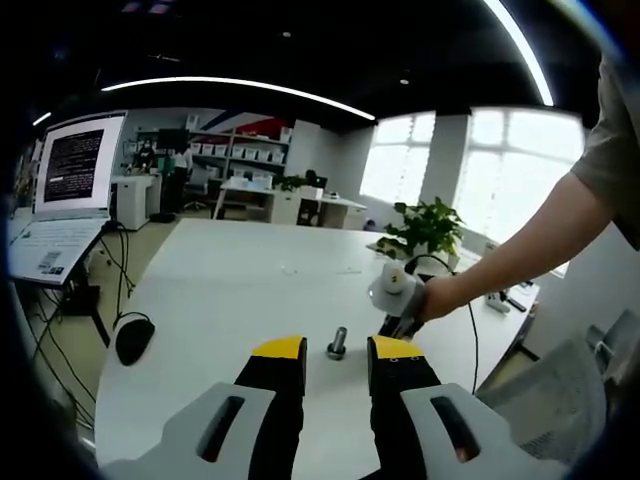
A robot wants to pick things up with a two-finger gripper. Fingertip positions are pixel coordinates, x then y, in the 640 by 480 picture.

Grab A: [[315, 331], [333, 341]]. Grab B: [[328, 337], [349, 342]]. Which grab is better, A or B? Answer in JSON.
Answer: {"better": "B", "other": "finger_hits_object"}

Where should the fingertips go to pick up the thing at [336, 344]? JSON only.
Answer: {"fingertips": [[325, 337], [351, 347]]}

